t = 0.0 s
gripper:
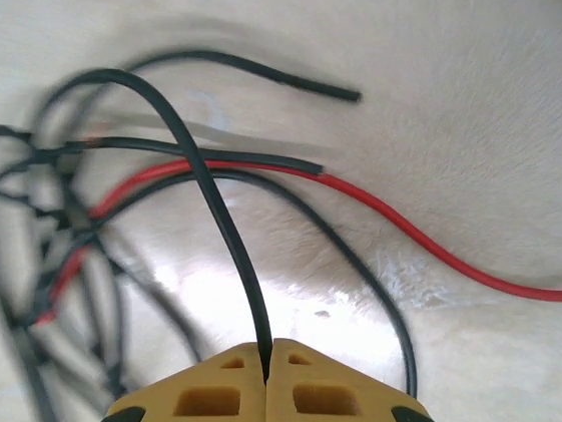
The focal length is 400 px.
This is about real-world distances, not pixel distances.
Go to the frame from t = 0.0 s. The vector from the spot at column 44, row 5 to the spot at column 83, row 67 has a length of 2 centimetres.
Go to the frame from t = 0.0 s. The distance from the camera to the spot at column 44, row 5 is 11 centimetres.
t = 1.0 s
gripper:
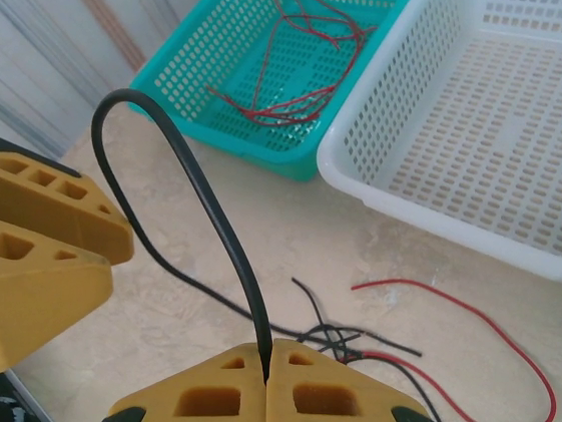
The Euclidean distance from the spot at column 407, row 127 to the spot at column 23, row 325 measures 43 centimetres.
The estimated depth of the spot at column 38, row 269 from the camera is 11 centimetres.
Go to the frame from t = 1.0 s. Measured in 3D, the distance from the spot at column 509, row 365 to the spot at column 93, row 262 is 35 centimetres.
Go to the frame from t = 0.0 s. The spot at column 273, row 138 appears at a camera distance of 11 centimetres.
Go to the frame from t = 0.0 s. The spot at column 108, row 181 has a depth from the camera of 12 centimetres.
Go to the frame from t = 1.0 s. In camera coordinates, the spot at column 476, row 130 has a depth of 44 centimetres.
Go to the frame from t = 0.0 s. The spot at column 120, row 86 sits 12 centimetres from the camera.
